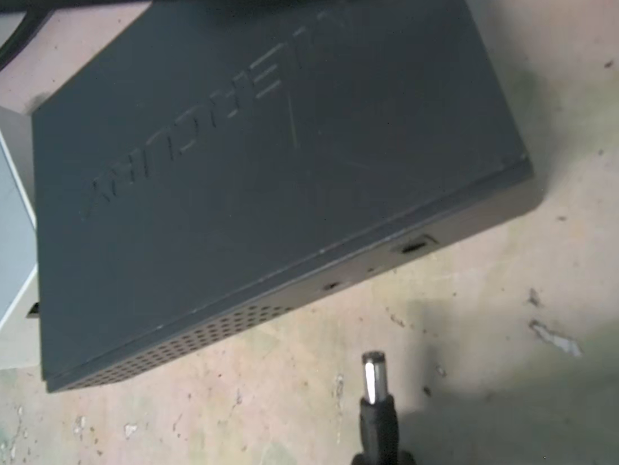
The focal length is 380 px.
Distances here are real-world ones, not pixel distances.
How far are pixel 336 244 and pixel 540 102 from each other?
0.061m

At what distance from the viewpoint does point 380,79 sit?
90 millimetres

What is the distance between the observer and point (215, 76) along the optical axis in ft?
0.389

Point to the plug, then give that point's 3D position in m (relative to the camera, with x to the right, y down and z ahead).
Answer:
[376, 399], at (0.016, 0.036, 0.085)

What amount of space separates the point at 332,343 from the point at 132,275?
0.205 ft

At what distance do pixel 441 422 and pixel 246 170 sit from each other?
0.259 ft

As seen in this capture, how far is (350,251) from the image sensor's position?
8.6 centimetres

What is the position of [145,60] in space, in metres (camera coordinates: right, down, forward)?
(-0.051, -0.051, 0.137)

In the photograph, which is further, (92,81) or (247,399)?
(92,81)

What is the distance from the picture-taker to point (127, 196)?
0.434 ft

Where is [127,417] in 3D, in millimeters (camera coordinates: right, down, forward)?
(-68, 67, 157)

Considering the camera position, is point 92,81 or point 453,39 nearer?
point 453,39

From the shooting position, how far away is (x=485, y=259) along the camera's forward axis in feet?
0.294

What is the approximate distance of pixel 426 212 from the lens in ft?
0.254

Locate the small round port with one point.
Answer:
[331,285]

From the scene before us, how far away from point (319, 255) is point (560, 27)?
8.1cm

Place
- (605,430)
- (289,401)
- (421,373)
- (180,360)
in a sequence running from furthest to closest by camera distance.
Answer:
(180,360)
(289,401)
(421,373)
(605,430)

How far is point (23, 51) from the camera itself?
0.257m

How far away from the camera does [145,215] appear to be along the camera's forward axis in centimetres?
12.6
